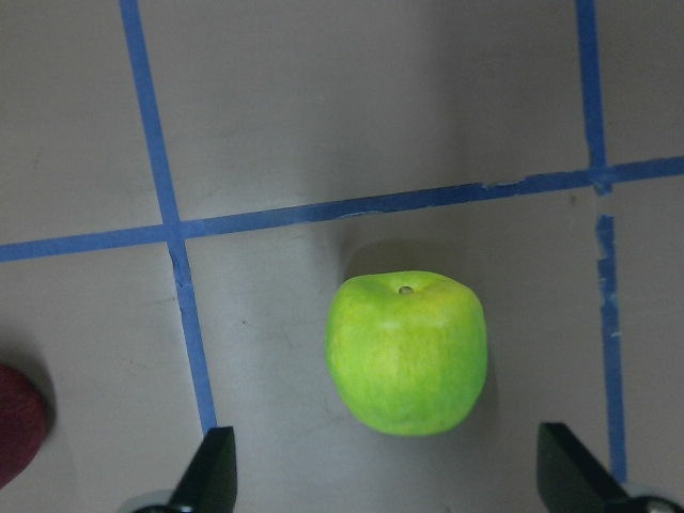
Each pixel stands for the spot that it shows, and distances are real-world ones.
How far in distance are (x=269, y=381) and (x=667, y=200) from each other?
24.3cm

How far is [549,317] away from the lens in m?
0.279

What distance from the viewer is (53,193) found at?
0.916 ft

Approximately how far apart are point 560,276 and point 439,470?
0.136 metres

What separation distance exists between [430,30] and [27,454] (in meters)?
0.323

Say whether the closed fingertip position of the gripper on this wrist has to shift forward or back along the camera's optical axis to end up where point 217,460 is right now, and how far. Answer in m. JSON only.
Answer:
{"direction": "back", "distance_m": 0.033}

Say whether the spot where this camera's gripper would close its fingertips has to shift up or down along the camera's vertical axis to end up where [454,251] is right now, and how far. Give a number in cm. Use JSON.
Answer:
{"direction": "up", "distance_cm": 6.1}

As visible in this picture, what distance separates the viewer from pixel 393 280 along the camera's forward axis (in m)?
0.252

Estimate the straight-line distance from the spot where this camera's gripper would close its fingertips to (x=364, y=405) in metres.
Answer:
0.062

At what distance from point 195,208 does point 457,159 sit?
147mm

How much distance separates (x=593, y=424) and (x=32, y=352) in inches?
13.19

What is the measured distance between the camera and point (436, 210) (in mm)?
272

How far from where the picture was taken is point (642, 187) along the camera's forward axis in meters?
0.265

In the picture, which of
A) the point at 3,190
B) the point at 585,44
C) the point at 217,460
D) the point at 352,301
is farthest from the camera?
the point at 3,190

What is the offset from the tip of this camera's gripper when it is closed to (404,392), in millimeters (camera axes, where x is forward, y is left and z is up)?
(52, -13, 0)

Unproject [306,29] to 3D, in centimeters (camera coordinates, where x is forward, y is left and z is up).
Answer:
(25.9, 2.0, 12.0)

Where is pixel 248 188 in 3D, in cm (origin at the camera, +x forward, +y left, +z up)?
(27.4, 5.3, 3.9)

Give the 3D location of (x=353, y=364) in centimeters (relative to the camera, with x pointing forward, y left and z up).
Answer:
(22.0, -0.4, -4.7)

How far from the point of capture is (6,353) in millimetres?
297

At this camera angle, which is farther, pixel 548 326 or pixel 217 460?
pixel 548 326

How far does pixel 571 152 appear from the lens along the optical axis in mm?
264

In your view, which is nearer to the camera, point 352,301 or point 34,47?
point 352,301

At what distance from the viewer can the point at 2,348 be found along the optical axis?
296mm

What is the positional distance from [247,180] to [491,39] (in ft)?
0.486

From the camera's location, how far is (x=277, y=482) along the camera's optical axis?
30.4cm

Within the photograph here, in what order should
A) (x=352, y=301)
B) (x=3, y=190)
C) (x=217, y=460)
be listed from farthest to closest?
(x=3, y=190), (x=352, y=301), (x=217, y=460)

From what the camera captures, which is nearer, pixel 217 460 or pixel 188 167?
pixel 217 460
